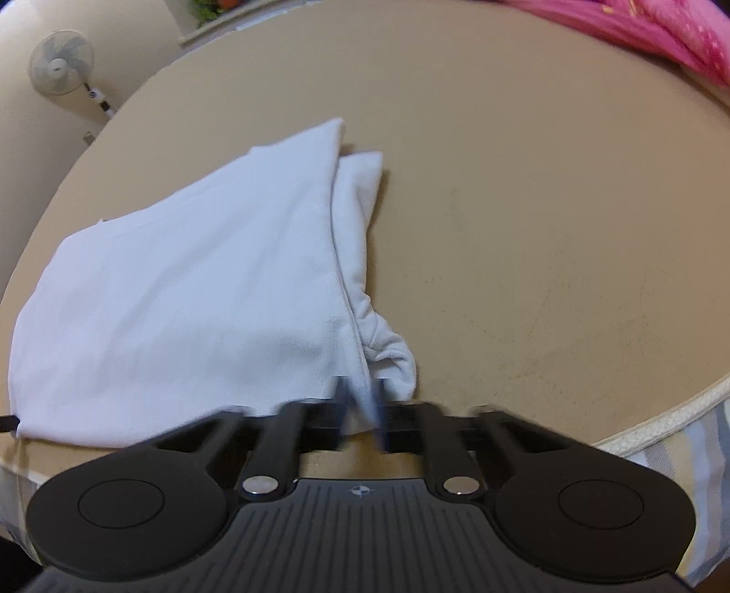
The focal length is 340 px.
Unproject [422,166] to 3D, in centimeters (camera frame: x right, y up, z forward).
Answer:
(4.8, 12.0, 26.3)

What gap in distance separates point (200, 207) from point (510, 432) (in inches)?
10.64

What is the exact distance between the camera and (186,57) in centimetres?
94.8

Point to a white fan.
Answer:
(59,64)

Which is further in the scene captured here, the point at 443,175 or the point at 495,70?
the point at 495,70

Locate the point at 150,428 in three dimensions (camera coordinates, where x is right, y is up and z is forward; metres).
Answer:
(-0.135, -0.074, 0.176)

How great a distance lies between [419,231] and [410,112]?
0.173 meters

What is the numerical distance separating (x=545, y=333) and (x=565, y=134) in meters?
0.211

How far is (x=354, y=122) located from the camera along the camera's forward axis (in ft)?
1.062

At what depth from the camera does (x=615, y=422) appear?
143 mm

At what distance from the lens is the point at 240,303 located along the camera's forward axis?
7.51 inches

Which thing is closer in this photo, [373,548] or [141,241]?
[373,548]

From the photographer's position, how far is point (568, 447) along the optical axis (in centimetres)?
6.5

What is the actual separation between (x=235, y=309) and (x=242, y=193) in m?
0.105

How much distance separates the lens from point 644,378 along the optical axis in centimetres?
14.7

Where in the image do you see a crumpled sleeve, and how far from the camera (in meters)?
[388,351], 0.161 meters

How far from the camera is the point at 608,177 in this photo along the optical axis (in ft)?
0.712

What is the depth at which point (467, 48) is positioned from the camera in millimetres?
383

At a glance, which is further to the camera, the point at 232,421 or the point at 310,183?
the point at 310,183
